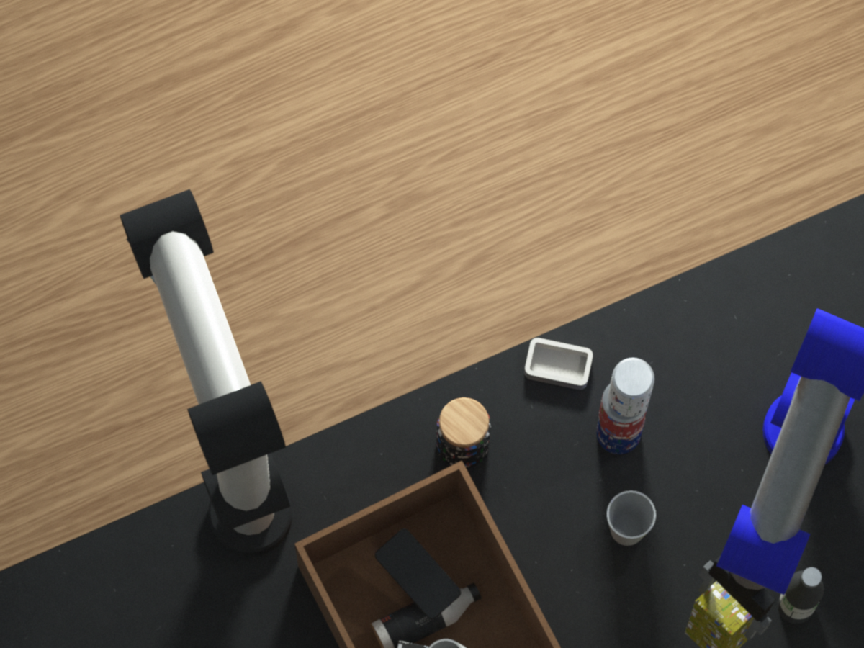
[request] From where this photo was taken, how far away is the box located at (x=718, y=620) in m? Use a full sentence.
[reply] The camera's distance to the box located at (x=718, y=620) comes out to 5.24 m.
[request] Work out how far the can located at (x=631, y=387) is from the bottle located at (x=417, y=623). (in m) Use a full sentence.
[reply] As the crow flies, the can located at (x=631, y=387) to the bottle located at (x=417, y=623) is 0.54 m.
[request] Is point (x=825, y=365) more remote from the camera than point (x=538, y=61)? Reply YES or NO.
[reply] NO
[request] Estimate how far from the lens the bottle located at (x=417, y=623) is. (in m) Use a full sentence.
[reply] The depth at the bottle located at (x=417, y=623) is 5.42 m.
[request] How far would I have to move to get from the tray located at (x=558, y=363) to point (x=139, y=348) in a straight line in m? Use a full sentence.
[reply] distance from the tray located at (x=558, y=363) to point (x=139, y=348) is roughly 1.27 m
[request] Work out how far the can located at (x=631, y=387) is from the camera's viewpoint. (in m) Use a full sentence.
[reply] The can located at (x=631, y=387) has a depth from the camera of 5.24 m.
